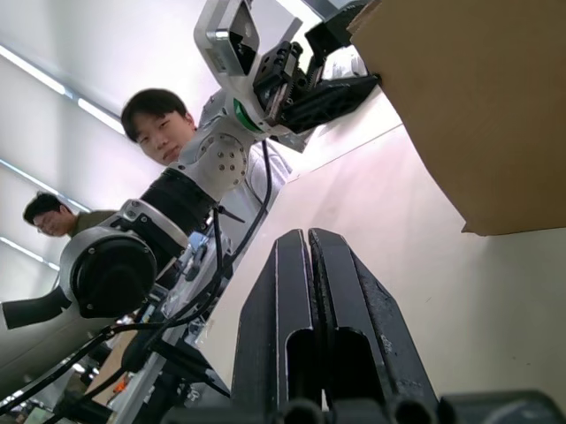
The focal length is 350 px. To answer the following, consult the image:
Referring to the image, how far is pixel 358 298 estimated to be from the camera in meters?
0.068

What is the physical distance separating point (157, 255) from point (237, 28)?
0.186m

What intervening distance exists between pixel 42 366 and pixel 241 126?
25.7cm

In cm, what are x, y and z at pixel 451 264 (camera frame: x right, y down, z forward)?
(11.8, 3.5, 23.6)

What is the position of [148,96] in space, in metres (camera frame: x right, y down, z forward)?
(-0.346, -0.310, 0.925)

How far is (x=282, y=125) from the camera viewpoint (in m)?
0.283

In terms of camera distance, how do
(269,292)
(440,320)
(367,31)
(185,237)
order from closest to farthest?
(269,292) < (367,31) < (440,320) < (185,237)

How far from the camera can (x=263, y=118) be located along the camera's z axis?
285 mm

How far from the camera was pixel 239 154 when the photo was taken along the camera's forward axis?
331mm

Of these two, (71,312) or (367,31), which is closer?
(367,31)

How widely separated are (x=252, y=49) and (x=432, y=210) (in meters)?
0.189

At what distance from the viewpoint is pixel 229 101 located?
320 mm

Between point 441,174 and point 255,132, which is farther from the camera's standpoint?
point 255,132

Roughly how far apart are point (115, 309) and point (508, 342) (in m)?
0.255

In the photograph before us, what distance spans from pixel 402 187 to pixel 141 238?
0.800ft

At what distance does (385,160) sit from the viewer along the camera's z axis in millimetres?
410

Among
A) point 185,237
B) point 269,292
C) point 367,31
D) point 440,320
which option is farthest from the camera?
point 185,237

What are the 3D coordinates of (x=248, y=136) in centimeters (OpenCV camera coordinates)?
(-2.9, -7.3, 33.5)

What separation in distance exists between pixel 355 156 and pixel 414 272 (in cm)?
27.1

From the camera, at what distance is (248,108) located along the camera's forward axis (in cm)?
28.1

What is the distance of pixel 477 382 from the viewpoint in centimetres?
17.9

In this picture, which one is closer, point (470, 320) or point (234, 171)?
point (470, 320)

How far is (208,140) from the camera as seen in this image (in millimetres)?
318
